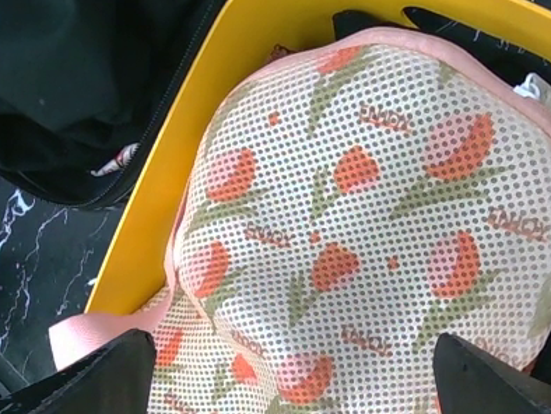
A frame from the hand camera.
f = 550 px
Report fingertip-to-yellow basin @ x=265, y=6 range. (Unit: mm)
177 mm
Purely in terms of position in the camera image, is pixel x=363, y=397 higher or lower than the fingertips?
lower
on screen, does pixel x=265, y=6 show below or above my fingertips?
above
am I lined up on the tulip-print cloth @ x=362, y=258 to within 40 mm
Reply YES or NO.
NO
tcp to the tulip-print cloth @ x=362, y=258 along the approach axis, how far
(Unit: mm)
77 mm
